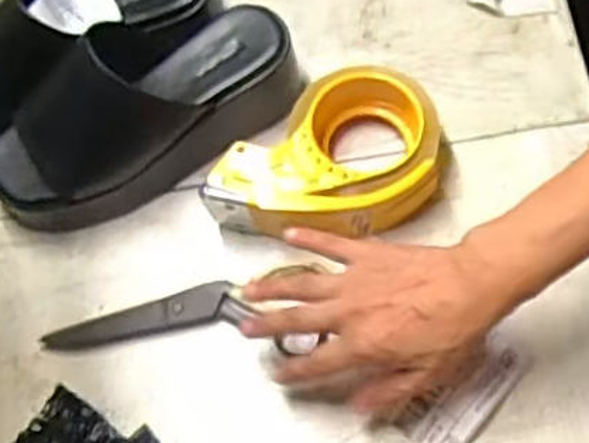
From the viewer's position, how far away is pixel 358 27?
0.646m

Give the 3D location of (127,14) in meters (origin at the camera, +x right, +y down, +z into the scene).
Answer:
(-0.117, -0.145, 0.596)

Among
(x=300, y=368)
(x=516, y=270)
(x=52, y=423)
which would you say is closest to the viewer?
(x=516, y=270)

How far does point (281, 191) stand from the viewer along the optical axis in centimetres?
53.7

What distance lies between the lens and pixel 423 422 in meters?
0.516

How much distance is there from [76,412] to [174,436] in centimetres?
7.1

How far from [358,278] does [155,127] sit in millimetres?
176

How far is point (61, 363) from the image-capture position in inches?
22.60

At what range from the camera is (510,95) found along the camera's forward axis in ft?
1.980

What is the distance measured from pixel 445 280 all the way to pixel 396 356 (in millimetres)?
53

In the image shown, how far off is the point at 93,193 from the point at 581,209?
0.328 meters

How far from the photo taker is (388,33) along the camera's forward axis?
2.100 ft

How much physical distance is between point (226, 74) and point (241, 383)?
0.703 ft

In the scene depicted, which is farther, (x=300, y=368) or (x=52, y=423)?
(x=52, y=423)

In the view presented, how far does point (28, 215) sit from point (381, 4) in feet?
1.034

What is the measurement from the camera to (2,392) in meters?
0.574

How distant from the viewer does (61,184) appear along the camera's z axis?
564mm

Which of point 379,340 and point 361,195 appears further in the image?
point 361,195

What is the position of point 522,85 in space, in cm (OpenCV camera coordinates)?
(17.6, -10.5, 60.6)

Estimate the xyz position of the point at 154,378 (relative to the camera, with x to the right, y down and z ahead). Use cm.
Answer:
(-9.7, 11.0, 56.0)

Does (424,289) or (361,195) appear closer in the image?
(424,289)

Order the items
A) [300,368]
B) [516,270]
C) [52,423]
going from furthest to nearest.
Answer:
[52,423] > [300,368] > [516,270]

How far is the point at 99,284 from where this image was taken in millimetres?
594
